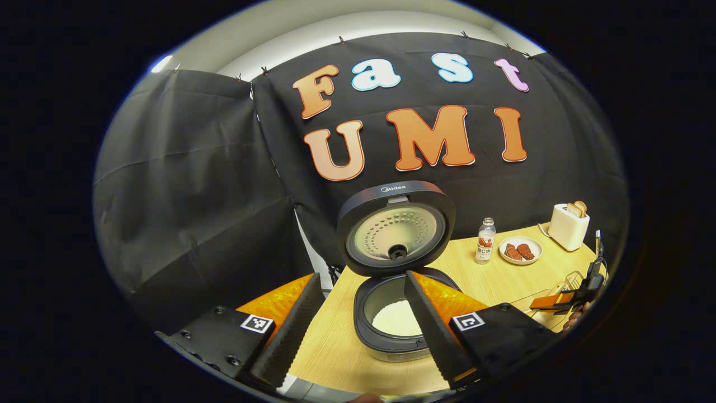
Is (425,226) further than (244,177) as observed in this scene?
No

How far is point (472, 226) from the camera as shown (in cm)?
75.0

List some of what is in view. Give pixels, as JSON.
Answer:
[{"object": "black cloth wall", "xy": [196, 184]}]

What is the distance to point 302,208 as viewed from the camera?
1.15m

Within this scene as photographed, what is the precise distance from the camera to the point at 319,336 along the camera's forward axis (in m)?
0.38

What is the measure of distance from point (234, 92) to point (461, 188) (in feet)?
4.78

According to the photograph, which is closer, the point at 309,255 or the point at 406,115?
the point at 406,115

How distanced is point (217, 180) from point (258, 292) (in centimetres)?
61.3

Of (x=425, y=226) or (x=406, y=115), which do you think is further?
(x=406, y=115)

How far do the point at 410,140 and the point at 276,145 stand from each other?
80.8 cm

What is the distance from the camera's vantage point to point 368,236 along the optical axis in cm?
35.3

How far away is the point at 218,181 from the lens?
0.60 m

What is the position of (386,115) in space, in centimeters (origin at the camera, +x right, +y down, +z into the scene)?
(13.1, -46.8, 73.1)

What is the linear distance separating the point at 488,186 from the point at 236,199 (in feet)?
3.80

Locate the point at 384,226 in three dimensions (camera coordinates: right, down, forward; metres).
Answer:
(0.049, 0.049, 0.336)

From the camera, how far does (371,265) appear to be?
1.307 ft

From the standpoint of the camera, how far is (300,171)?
3.498 feet

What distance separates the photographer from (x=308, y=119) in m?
0.89
